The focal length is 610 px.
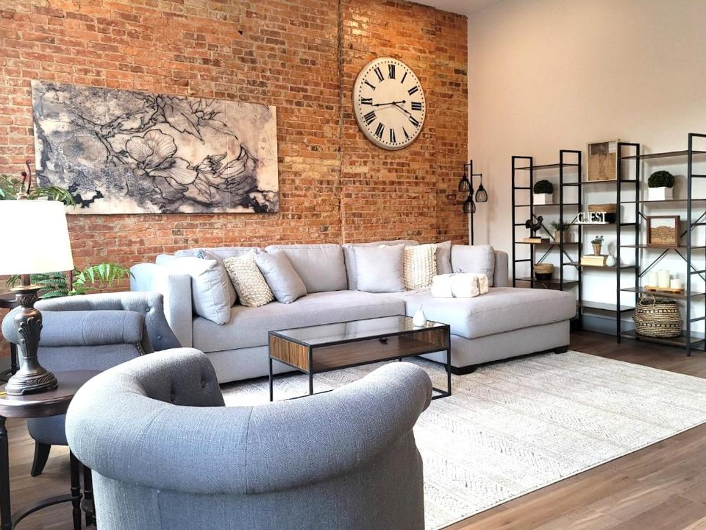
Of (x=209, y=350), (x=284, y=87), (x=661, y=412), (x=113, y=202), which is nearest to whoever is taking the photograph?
(x=661, y=412)

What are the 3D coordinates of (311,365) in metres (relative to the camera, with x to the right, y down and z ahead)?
(-0.23, 0.55, 3.33)

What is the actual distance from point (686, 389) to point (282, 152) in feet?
12.6

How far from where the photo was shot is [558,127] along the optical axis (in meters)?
6.11

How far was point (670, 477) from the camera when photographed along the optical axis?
8.54 ft

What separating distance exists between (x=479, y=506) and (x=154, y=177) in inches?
151

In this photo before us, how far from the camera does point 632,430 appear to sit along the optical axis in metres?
3.14

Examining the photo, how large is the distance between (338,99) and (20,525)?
4.83 metres

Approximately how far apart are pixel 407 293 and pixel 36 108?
3.21 meters

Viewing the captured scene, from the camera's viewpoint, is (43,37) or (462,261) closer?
(43,37)

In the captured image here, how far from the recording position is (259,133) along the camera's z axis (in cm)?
558

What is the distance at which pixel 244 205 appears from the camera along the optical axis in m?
5.53

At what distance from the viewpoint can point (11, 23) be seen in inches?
176

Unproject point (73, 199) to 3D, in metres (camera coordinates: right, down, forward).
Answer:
(-2.17, -0.51, 4.71)

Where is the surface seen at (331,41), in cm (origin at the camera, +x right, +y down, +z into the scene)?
(-22, -223, 608)

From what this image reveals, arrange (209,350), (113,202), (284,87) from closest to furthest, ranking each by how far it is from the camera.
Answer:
(209,350) < (113,202) < (284,87)

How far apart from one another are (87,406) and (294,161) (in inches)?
190

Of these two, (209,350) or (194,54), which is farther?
(194,54)

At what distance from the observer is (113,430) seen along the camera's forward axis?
43.5 inches

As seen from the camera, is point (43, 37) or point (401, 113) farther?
point (401, 113)

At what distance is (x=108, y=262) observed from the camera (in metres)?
4.89

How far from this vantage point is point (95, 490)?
129cm

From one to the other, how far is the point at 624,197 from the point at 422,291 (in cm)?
210
